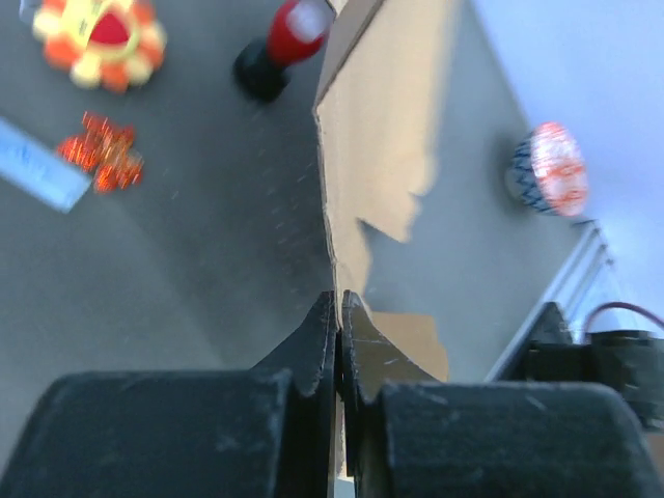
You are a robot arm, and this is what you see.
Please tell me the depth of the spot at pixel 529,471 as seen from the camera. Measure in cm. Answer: About 3 centimeters.
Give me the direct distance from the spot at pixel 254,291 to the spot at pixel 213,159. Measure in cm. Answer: About 10 centimeters.
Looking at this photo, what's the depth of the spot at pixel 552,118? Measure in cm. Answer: About 59 centimeters.
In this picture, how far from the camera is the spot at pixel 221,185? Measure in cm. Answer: About 29 centimeters.
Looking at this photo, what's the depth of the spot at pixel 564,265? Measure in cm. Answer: About 57 centimeters.
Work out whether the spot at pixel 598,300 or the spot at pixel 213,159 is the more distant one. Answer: The spot at pixel 598,300.
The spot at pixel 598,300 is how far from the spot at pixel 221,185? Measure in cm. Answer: About 59 centimeters.
